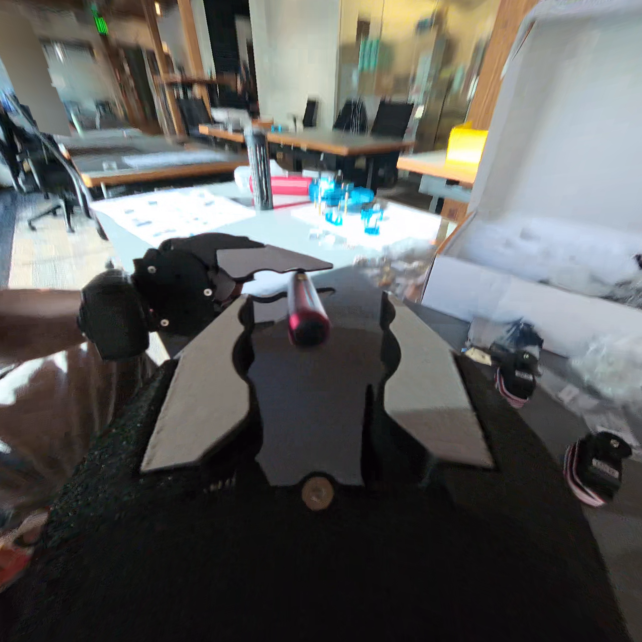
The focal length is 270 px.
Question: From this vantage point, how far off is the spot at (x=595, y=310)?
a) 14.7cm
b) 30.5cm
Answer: b) 30.5cm

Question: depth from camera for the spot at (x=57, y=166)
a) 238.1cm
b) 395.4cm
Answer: a) 238.1cm

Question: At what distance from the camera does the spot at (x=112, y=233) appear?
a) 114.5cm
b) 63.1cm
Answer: b) 63.1cm

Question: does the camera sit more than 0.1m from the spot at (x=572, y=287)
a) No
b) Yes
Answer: b) Yes

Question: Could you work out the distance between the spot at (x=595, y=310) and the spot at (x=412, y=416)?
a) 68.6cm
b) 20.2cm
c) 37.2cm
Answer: c) 37.2cm

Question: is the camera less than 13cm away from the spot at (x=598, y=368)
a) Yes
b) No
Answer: b) No

